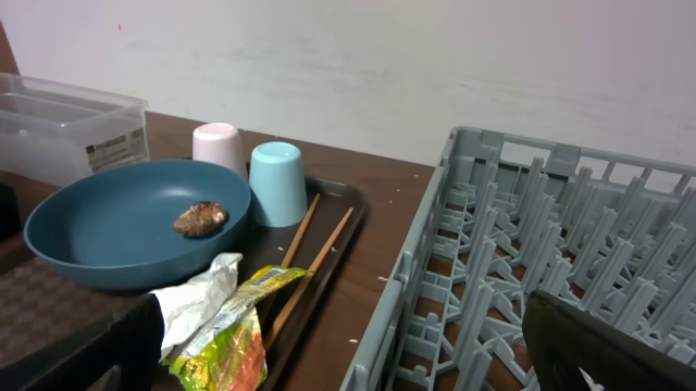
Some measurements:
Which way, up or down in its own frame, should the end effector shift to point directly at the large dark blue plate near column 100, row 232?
down
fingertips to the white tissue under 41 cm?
yes
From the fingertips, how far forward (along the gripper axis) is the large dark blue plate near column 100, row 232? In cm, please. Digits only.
25.1
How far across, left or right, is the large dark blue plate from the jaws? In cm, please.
left by 26.4
